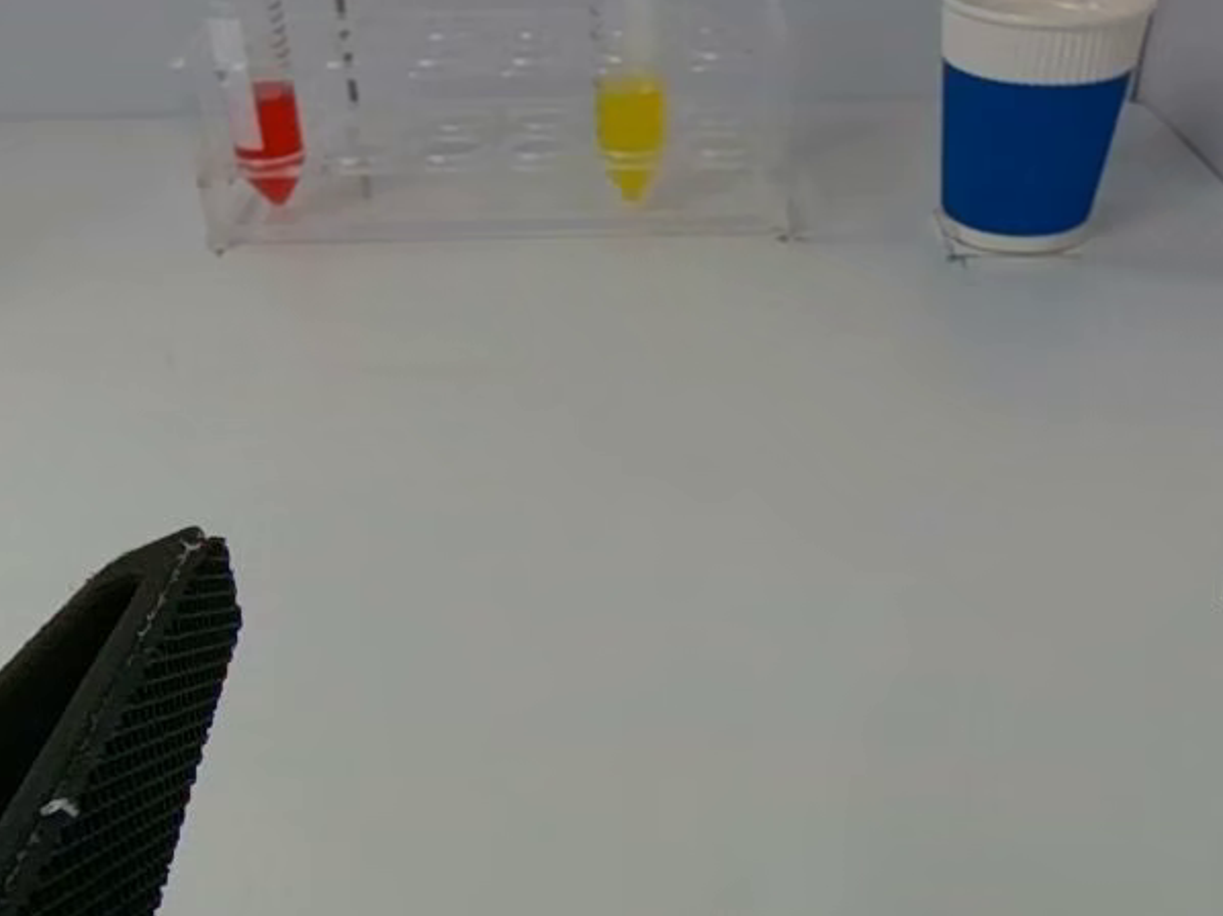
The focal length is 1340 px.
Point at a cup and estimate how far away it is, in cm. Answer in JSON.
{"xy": [1044, 21], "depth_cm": 46.0}
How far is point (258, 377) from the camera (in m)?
0.459
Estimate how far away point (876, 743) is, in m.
0.311
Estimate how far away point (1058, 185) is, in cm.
50.1
